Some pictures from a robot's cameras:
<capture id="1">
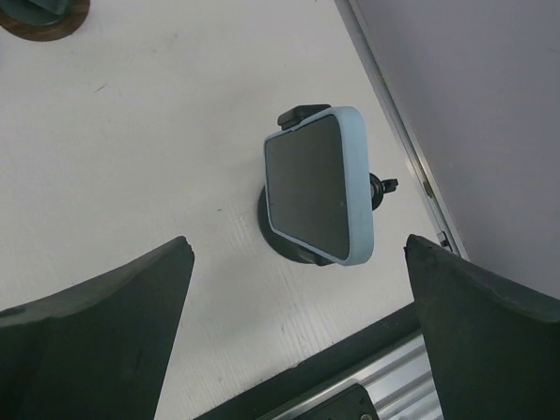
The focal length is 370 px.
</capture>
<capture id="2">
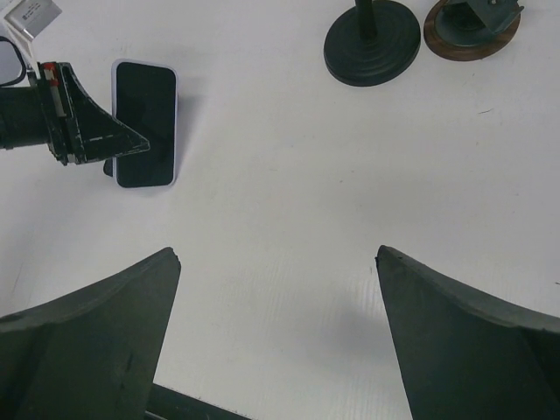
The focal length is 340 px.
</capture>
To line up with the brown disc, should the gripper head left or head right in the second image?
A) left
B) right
B) right
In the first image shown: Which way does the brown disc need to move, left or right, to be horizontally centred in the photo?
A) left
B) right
B) right
